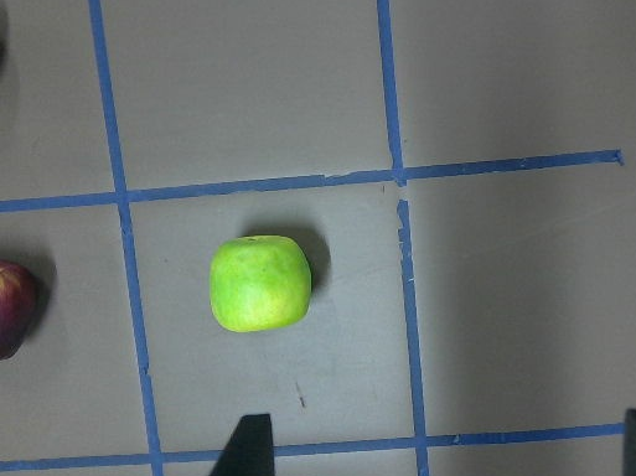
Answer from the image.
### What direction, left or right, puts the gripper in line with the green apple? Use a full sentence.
To grasp the green apple, the jaws have to slide left.

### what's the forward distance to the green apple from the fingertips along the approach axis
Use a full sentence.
The approach depth from the fingertips to the green apple is about 26.3 centimeters.

